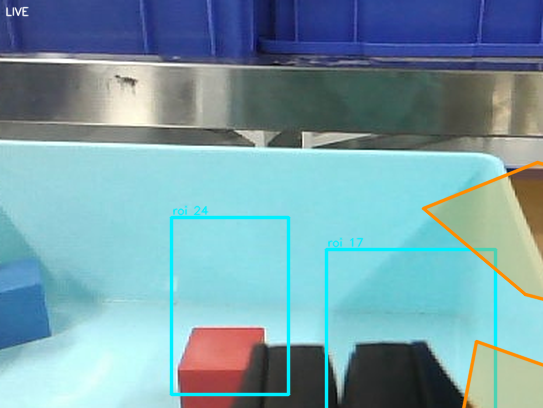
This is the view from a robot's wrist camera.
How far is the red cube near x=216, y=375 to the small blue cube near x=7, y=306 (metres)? about 0.146 meters
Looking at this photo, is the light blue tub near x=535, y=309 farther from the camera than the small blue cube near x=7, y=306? no
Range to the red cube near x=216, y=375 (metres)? about 0.303 meters
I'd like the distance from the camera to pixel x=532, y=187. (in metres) about 0.592 meters
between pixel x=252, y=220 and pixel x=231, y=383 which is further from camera pixel x=252, y=220
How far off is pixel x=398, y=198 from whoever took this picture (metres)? about 0.387 meters
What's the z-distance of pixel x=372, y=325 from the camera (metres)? about 0.403 meters
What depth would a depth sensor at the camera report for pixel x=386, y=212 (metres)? about 0.391 meters
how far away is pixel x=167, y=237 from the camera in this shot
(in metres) about 0.419 meters
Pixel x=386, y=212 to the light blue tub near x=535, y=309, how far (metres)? about 0.151 meters
